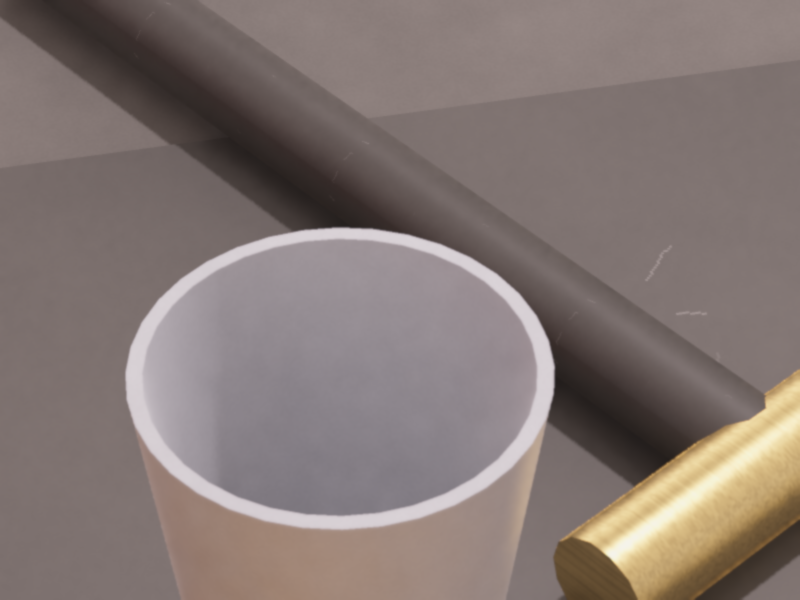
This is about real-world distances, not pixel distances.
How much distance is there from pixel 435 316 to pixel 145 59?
201 millimetres

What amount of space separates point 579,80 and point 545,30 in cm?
2.4

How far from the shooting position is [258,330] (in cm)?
52.1

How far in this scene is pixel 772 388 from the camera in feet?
2.05

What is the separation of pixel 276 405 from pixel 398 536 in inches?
3.07

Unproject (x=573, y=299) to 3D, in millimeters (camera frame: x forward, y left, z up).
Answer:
(611, -40, 0)

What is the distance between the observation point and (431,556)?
0.47 metres

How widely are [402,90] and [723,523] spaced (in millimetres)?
192

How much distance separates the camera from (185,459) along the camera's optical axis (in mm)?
517

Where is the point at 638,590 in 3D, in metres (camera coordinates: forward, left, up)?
(0.551, -0.050, -0.061)

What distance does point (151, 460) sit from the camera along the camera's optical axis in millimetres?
475

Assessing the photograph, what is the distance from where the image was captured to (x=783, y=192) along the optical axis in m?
0.68

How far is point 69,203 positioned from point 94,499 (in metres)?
0.10

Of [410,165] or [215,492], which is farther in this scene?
[410,165]

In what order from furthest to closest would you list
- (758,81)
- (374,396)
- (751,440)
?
1. (758,81)
2. (751,440)
3. (374,396)

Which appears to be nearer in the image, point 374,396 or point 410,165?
point 374,396

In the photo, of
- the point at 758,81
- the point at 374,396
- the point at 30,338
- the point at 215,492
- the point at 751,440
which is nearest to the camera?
the point at 215,492

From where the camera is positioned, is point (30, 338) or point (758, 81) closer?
point (30, 338)

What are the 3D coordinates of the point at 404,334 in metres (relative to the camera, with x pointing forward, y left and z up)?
(0.524, -0.001, -0.007)

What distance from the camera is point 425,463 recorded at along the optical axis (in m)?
0.54

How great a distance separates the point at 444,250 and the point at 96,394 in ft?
0.47

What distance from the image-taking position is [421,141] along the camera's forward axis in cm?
69.2

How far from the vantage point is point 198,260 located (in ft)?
2.16
